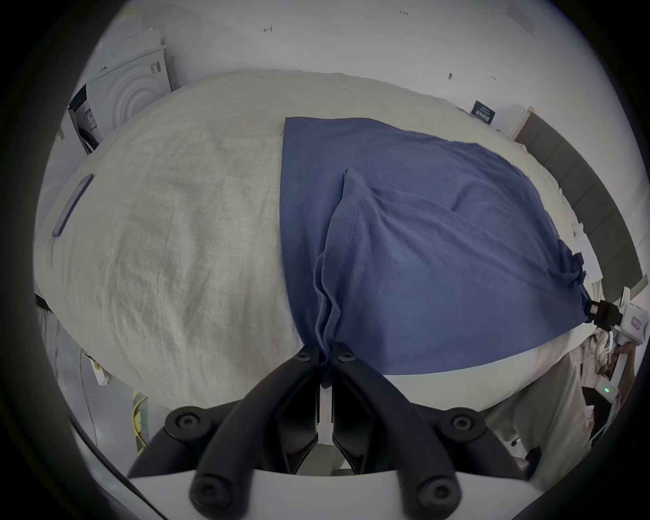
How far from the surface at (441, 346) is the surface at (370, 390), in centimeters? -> Roughly 10.0cm
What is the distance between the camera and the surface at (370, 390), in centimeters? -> Roughly 6.2cm
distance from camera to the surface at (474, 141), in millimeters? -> Roughly 349mm
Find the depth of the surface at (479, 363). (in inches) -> Roughly 4.7in
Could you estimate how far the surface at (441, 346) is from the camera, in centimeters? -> Roughly 12.5cm
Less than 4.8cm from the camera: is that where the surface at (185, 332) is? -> No
